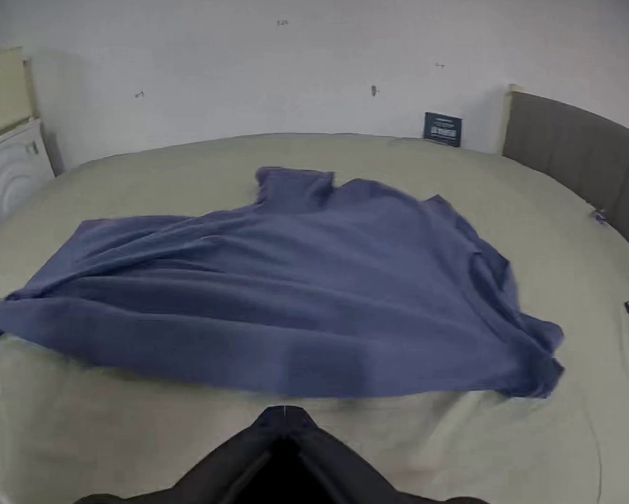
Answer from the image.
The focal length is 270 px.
So how far is the point at (202, 67) from the point at (119, 374) in inches? Answer in a sentence.
Taking depth into account, the point at (202, 67) and the point at (119, 374) are 45.0 inches apart.
How far off is the point at (202, 67) from whoever took this picture in inches? Answer in a sentence.
The camera is separated from the point at (202, 67) by 34.0 inches.
Would the point at (97, 108) be more than 20 inches from the camera in this shot? (yes/no)
yes
Measure the straight-line distance from the point at (175, 192) to the point at (159, 338). Answer in inches. Answer in a sentence.
The vector from the point at (175, 192) to the point at (159, 338) has a length of 14.1 inches.
Check whether the distance from the camera to the point at (175, 192) is below 10 inches. (yes/no)
no
Estimate the distance between the camera and the point at (119, 374). Answer in inches. Answer in a sentence.
Along the camera's viewing axis, the point at (119, 374) is 6.3 inches out.
camera to the point at (159, 338) longer than camera to the point at (387, 94)? (yes/no)
no
Find the depth of the point at (208, 119). Answer in inches. Answer in a sentence.
The point at (208, 119) lies at roughly 39.1 inches from the camera.
